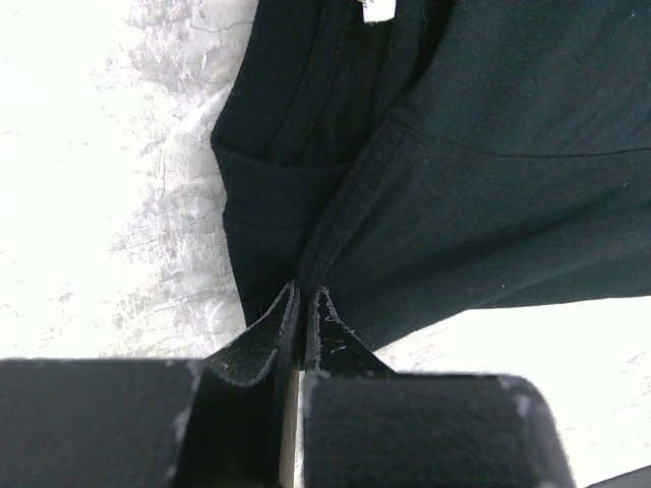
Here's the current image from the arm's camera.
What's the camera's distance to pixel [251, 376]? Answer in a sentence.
That's 6.8 cm.
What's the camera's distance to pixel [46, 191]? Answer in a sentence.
That's 12.1 cm.
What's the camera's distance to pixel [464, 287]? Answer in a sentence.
That's 18.2 cm.
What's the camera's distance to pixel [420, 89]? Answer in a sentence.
That's 13.8 cm.
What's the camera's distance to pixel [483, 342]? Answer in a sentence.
That's 21.9 cm.
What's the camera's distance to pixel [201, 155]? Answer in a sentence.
That's 13.0 cm.
